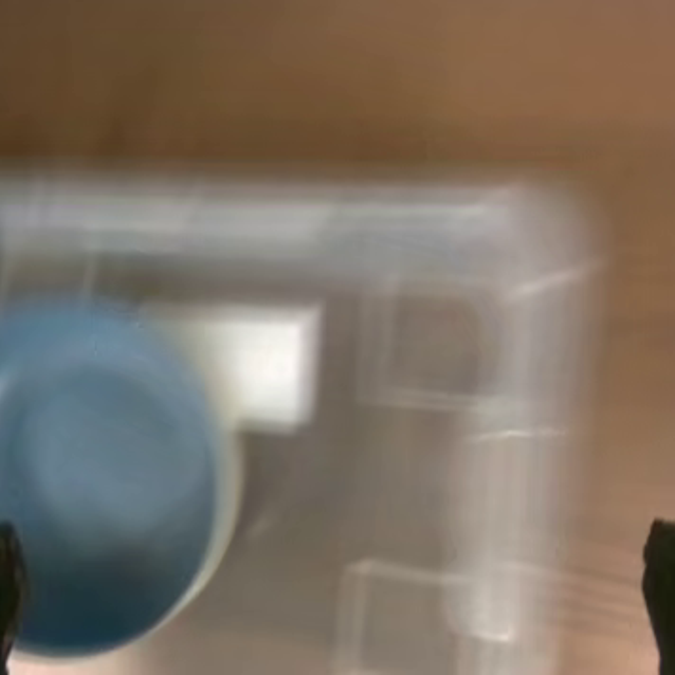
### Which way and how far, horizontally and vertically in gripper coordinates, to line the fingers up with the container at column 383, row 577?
Move 1.4 inches right and 8.4 inches down.

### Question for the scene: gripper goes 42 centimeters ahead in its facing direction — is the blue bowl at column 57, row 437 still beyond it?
No

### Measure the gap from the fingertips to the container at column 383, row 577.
I estimate 11.6 inches.

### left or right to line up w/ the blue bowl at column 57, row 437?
Left for the blue bowl at column 57, row 437.

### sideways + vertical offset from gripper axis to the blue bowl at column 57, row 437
You'd move 6.8 inches left and 6.1 inches down.

